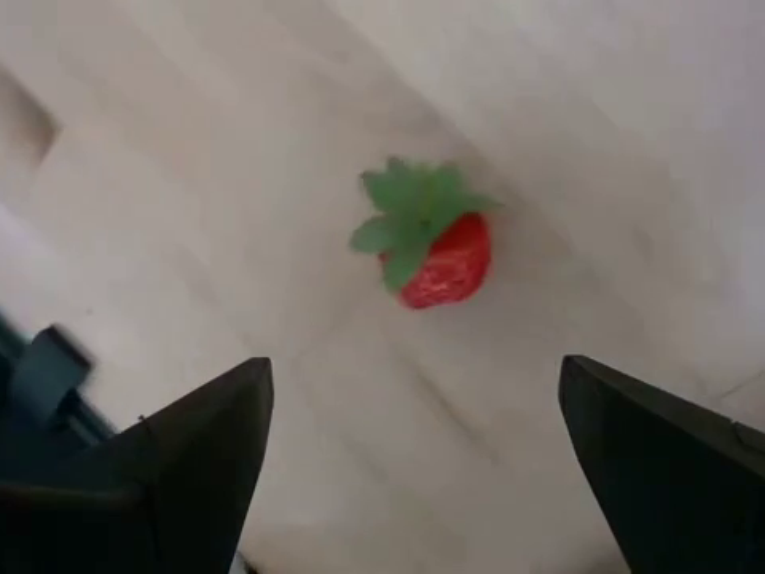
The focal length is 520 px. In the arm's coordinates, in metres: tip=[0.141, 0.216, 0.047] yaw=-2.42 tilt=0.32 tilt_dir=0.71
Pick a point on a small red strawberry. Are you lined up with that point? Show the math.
Small red strawberry: at (429, 238)
Going straight down, the gripper lands at: (454, 292)
Offset right in the picture ≈ -0.004 m
Offset up in the picture ≈ 0.023 m
Picture right, in the arm's axes = (cos(yaw), sin(yaw)) = (cos(-2.42), sin(-2.42)) = (-0.751, -0.661)
Picture up, in the arm's axes = (-sin(yaw), cos(yaw)) = (0.661, -0.751)
Move = offset right · picture right + offset up · picture up = -0.004 · (-0.751, -0.661) + 0.023 · (0.661, -0.751) = (0.018, -0.015) m
New position = tip + move = (0.141, 0.216) + (0.018, -0.015) = (0.159, 0.201) m
Length of the move = √(0.018² + (-0.015)²) = 0.023 m
Lined up (within 0.02 m)? 0.023 ≥ 0.02, so no
